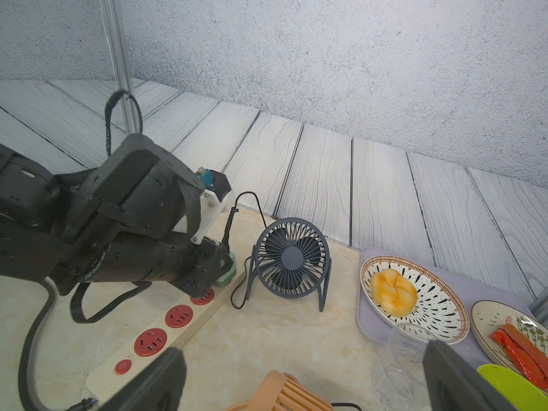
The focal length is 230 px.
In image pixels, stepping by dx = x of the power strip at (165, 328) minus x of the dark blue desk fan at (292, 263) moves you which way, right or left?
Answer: left
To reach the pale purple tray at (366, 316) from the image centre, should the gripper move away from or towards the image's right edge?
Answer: towards
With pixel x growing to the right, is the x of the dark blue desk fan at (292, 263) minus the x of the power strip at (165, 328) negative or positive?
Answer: positive
